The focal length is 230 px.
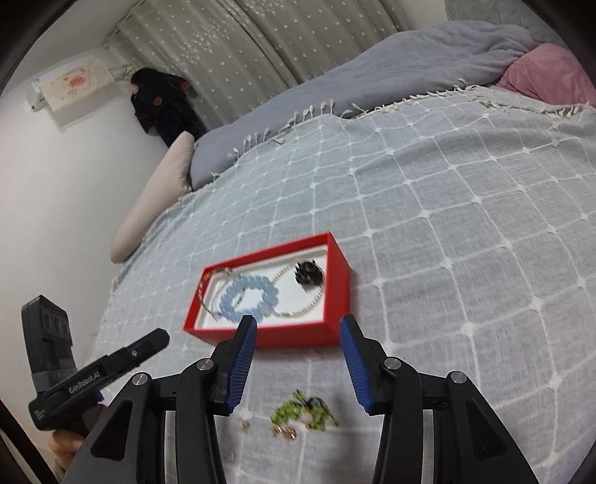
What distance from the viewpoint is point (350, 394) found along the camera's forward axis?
16.7 centimetres

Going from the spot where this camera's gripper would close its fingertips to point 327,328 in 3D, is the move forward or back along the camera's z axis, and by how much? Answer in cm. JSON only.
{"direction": "forward", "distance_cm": 3.7}

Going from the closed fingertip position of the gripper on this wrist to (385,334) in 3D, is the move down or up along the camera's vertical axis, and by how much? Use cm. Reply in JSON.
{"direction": "down", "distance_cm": 2.6}

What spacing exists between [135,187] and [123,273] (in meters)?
1.246

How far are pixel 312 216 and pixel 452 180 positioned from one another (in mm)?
207

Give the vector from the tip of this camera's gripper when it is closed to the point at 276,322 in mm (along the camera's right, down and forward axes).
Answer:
(-22, 19, 78)

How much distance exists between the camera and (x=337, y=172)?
374 mm

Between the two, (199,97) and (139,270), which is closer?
(139,270)

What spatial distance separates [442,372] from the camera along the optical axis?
0.139 metres

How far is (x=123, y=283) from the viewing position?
69.4 cm

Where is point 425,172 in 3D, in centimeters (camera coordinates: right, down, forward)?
(17.4, -12.4, 26.6)

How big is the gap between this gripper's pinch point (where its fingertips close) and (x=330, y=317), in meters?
0.047

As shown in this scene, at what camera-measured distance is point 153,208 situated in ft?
2.544

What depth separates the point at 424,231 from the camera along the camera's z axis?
0.727ft

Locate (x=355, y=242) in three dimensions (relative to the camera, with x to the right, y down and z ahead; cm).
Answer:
(6.6, -2.4, 26.5)

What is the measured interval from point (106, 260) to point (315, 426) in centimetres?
175.0

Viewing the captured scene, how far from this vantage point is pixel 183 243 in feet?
1.809

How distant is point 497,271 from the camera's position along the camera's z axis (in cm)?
15.3

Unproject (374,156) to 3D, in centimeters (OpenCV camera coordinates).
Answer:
(13.1, -18.5, 35.5)

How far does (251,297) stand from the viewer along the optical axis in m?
0.239

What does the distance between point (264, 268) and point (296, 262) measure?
40 mm

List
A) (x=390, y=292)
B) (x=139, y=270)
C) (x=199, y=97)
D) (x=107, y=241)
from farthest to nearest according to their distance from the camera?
(x=199, y=97), (x=107, y=241), (x=139, y=270), (x=390, y=292)

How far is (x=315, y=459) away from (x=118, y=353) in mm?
188

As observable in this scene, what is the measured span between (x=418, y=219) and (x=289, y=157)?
389mm

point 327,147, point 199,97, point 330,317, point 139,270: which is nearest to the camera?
point 330,317

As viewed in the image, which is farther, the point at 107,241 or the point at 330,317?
the point at 107,241
